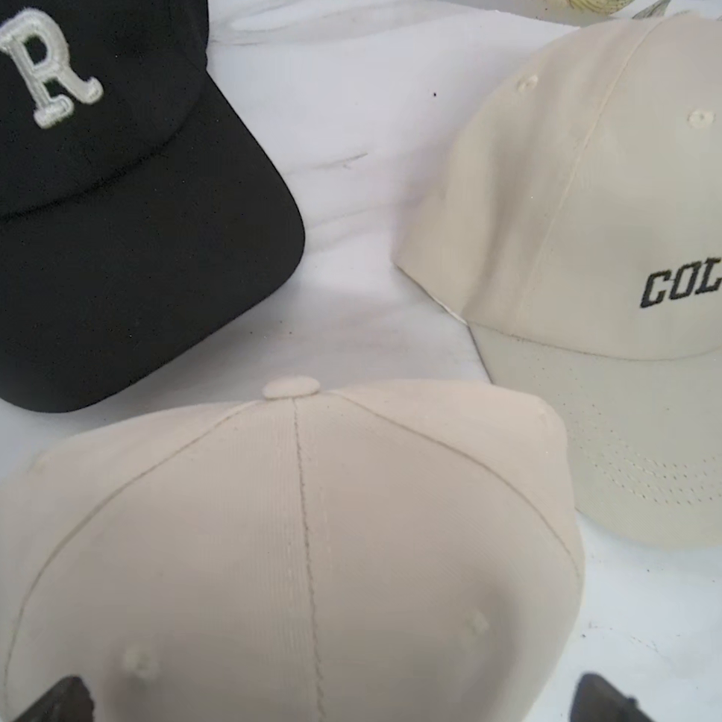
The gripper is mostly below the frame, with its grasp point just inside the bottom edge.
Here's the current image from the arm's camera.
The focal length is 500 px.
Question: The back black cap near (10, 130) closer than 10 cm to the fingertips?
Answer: No

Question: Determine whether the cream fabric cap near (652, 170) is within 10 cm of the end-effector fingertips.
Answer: No

